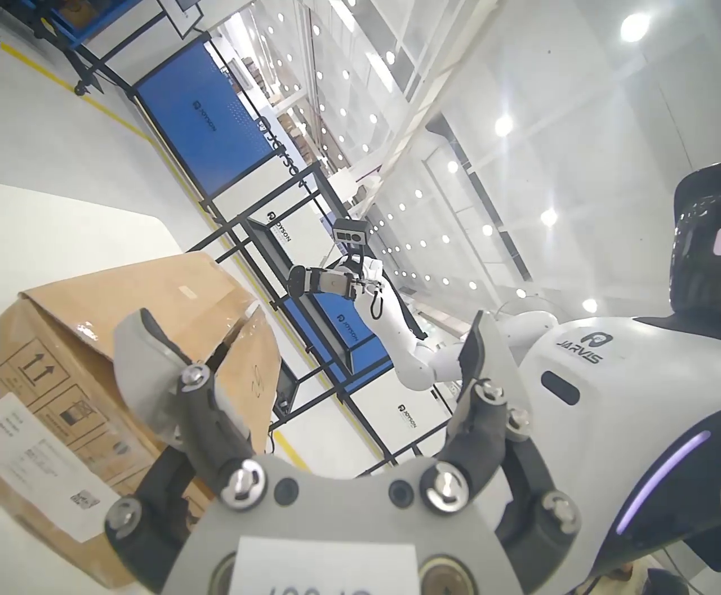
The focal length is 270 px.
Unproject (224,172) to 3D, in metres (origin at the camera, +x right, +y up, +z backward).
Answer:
(-1.305, 1.409, -2.881)

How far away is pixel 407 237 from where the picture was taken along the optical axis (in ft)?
23.667

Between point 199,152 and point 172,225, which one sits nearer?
point 172,225

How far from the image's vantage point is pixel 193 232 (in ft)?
7.909

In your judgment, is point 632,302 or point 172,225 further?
point 632,302

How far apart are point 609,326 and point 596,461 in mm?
182

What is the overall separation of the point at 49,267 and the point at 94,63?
325.8 cm

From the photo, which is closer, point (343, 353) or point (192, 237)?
point (343, 353)

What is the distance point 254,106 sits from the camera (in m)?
2.783

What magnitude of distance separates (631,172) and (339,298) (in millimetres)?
4184

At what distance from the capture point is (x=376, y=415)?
337.9 cm

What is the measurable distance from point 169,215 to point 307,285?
2276mm

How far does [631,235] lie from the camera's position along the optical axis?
3596 millimetres

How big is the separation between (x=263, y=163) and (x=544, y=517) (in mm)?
3359

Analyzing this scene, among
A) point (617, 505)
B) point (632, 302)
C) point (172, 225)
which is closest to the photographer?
point (617, 505)

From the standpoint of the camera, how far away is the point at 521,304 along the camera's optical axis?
578.0 centimetres

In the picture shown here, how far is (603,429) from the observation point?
27.6cm

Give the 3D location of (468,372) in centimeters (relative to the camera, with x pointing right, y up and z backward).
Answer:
(4.8, -2.7, -10.4)

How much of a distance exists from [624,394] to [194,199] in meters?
3.441

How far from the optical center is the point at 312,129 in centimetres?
644.6

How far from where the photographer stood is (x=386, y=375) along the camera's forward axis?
10.956ft

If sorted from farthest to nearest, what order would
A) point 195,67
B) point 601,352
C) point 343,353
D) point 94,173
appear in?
point 195,67
point 94,173
point 343,353
point 601,352

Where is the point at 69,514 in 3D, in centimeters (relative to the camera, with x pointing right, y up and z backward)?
(-22.0, -16.9, -18.8)
